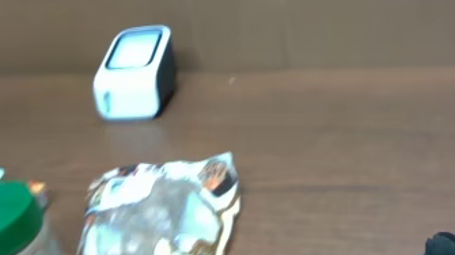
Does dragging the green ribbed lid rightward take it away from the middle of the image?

no

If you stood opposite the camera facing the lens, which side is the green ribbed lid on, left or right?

right

